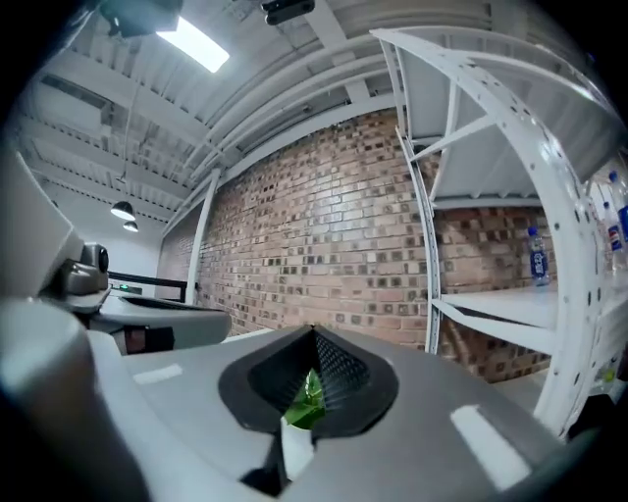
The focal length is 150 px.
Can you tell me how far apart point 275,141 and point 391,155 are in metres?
1.272

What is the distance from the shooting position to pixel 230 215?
1.446m

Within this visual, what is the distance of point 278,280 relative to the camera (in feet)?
3.032

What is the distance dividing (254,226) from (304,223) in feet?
1.648

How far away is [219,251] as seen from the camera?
4.584 ft

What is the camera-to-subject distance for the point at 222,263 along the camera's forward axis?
1318mm

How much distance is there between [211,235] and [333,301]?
1.660m

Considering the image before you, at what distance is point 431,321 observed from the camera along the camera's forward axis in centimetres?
45.4

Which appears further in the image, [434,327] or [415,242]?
[415,242]

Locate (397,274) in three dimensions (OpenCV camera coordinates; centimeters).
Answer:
(36.9, 10.4, 60.8)

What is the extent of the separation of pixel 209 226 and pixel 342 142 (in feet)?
5.971

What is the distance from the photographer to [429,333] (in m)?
0.444

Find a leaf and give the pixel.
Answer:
[310,396]

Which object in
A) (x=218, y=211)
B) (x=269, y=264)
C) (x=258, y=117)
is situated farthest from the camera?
(x=218, y=211)

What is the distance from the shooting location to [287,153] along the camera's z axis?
3.973 ft

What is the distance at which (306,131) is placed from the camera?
3.820ft

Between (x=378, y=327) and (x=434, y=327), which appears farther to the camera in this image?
(x=378, y=327)

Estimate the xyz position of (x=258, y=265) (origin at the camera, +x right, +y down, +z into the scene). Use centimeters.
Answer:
(-41.6, 10.7, 104.6)
